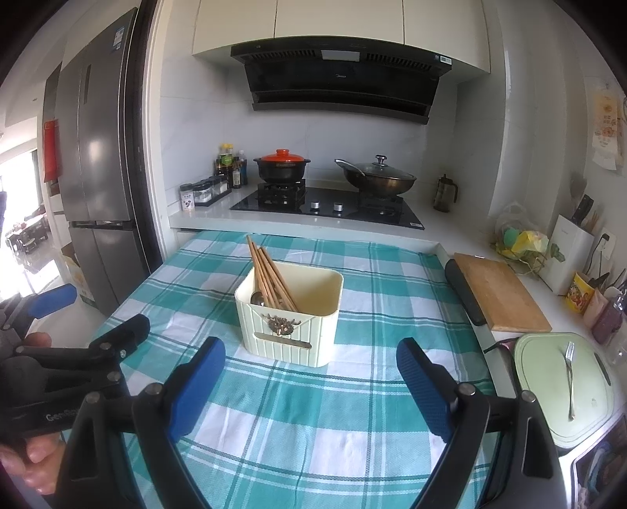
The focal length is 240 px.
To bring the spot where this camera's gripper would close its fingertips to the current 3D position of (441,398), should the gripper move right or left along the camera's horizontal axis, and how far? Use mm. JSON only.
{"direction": "right", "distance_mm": 49}

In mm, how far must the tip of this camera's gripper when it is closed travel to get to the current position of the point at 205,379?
61

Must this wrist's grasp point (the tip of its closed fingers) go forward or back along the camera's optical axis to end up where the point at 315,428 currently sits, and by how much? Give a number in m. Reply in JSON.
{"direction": "forward", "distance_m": 0.170}

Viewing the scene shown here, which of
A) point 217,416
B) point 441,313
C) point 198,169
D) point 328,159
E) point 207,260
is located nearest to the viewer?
point 217,416

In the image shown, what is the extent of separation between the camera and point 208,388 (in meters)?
0.098

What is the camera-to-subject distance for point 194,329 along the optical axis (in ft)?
1.472

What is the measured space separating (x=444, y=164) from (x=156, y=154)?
4.484ft

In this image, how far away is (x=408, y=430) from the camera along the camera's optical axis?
287mm

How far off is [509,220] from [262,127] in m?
1.261

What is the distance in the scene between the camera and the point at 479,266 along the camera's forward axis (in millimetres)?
565

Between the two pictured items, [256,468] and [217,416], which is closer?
[256,468]

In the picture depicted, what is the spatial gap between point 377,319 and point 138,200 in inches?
37.03

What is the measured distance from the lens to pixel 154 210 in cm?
76.8

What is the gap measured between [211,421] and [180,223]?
0.798m

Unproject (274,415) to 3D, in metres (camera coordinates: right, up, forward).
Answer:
(-0.053, -0.218, 0.315)

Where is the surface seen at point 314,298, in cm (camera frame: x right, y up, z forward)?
(0.8, -5.4, 46.4)

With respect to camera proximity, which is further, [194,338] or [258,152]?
[258,152]

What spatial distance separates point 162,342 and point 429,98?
1.334 metres

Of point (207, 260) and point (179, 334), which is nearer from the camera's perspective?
point (179, 334)

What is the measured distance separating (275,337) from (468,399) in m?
0.332

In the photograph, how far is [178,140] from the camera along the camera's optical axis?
0.785m

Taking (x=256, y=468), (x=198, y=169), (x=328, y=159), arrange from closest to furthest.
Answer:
(x=256, y=468) < (x=198, y=169) < (x=328, y=159)

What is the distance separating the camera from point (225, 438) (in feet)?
0.884

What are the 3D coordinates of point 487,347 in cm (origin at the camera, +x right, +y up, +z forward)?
(36.4, -15.7, 37.5)

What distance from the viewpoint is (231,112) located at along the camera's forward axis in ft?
3.604

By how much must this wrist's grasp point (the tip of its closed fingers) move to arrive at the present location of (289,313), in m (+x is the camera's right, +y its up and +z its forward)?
(-0.030, -0.023, 0.207)

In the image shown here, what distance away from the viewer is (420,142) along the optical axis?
3.432ft
